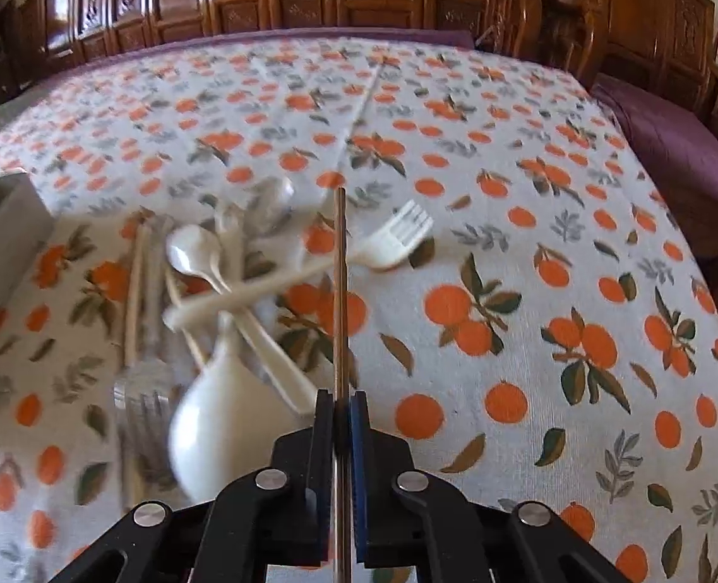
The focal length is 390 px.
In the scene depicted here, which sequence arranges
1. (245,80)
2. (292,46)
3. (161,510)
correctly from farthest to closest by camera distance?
(292,46) > (245,80) > (161,510)

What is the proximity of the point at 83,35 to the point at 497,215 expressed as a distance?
1826 millimetres

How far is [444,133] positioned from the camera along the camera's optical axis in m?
0.315

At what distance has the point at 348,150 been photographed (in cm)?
29.2

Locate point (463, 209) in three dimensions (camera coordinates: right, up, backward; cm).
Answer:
(6.9, 5.4, -24.8)

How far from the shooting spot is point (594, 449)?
0.479ft

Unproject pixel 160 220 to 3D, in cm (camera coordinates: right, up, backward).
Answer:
(-13.7, 5.0, -24.3)

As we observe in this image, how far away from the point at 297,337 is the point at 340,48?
488 millimetres

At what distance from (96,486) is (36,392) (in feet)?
0.243

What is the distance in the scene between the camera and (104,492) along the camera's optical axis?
0.129 meters

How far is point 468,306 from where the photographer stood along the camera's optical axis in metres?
0.198

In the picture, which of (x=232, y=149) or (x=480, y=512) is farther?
(x=232, y=149)

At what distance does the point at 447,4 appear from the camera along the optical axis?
90.8 cm

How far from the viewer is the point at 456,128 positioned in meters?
0.323

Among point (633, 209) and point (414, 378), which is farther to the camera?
point (633, 209)

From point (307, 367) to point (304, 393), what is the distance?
1.4 centimetres

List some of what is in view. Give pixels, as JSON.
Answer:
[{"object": "single brown chopstick", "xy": [340, 287]}]

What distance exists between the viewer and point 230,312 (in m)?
0.179
